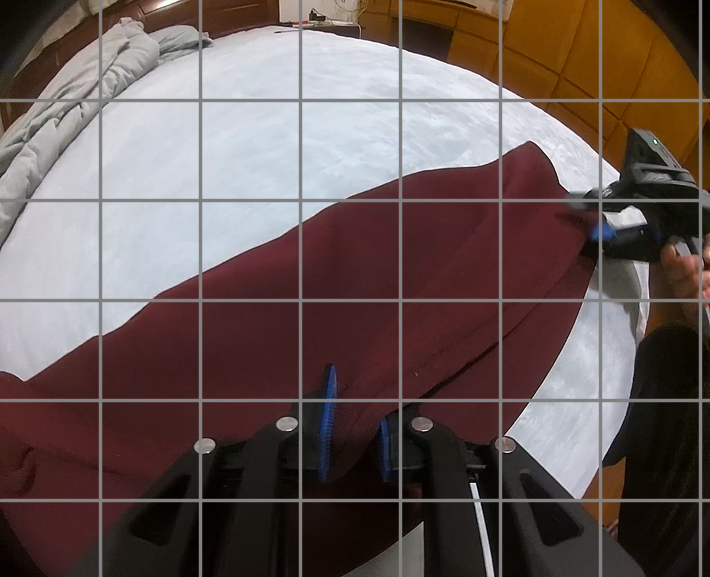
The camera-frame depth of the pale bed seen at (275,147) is 233 mm.
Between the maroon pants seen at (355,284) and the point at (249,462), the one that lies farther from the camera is the maroon pants seen at (355,284).
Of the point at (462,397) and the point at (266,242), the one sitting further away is the point at (266,242).
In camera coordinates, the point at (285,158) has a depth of 223 mm.
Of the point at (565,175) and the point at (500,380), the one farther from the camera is the point at (565,175).
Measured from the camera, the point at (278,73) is 376 mm away.
